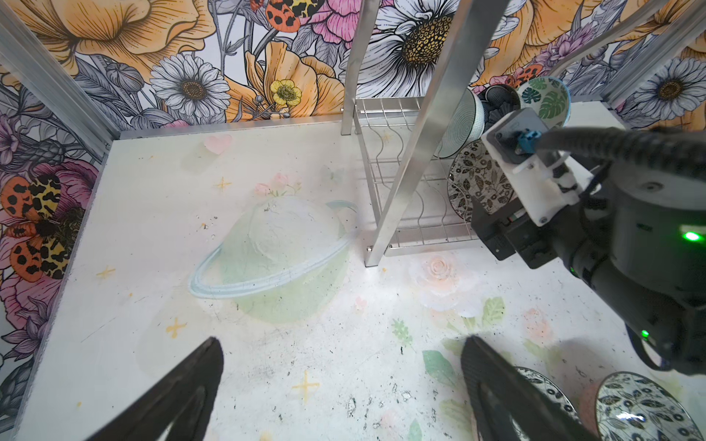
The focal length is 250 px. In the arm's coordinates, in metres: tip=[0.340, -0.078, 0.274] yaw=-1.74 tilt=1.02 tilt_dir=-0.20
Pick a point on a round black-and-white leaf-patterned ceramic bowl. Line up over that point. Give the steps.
Round black-and-white leaf-patterned ceramic bowl: pixel (628, 408)
Going straight down, the gripper lands at: (331, 370)
Offset right in the image ≈ 0.366 m
Offset up in the image ≈ -0.040 m
Image right, in the arm's axes = (cos(yaw), sin(yaw)) = (cos(-1.74), sin(-1.74)) = (-0.168, -0.986)
Image up, in the arm's axes = (-sin(yaw), cos(yaw)) = (0.986, -0.168)
Move = offset right × image right + offset up × image up = 0.366 × (-0.168, -0.986) + (-0.040) × (0.986, -0.168) = (-0.101, -0.354) m
Goal = tip + move = (0.340, -0.078) + (-0.101, -0.354) = (0.239, -0.432) m
Distance to move = √((-0.101)² + (-0.354)²) = 0.368 m
Lined up to begin with (within 0.02 m)? 0.368 ≥ 0.02, so no
